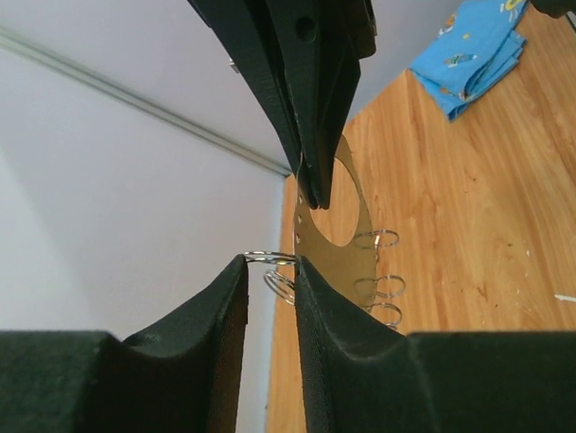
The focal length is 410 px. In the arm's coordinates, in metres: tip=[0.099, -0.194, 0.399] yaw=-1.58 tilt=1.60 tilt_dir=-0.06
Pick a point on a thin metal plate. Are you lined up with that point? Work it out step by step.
Thin metal plate: pixel (325, 250)
Spot straight below the gripper: right of the image
Gap right in the image ≈ -0.012 m
Gap up in the image ≈ 0.029 m
Image right, in the arm's axes = (cos(yaw), sin(yaw)) = (cos(-1.58), sin(-1.58)) = (-0.009, -1.000)
Image up, in the arm's axes = (-sin(yaw), cos(yaw)) = (1.000, -0.009)
Move = gap right * image right + gap up * image up = -0.012 * (-0.009, -1.000) + 0.029 * (1.000, -0.009) = (0.029, 0.012) m
Target = tip + move = (0.099, -0.194) + (0.029, 0.012) = (0.128, -0.182) m
Distance to move = sqrt(0.029^2 + 0.012^2) = 0.031 m
Lined up (within 0.02 m)? 0.031 >= 0.02, so no
